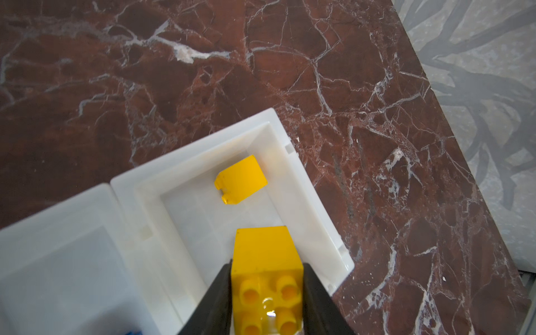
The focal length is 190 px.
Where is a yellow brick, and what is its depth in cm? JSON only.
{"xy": [267, 269], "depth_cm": 8.2}
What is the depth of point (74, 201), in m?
0.101
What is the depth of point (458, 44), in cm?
38.6
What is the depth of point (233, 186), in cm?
17.6
